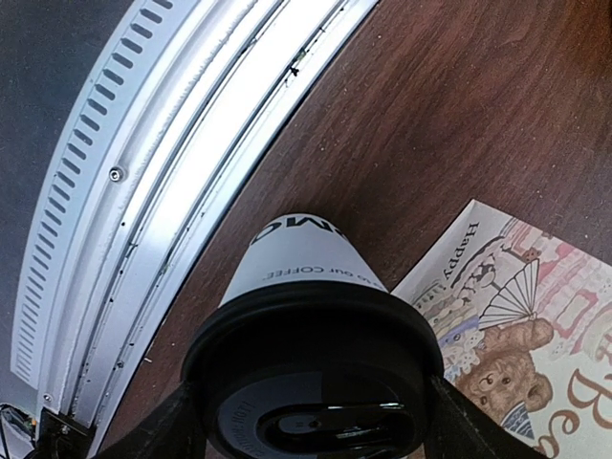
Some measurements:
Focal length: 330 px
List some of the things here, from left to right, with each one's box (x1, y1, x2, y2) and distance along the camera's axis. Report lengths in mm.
curved white metal rail: [11, 0, 376, 454]; 175 mm
teddy bear greeting card: [393, 201, 612, 459]; 129 mm

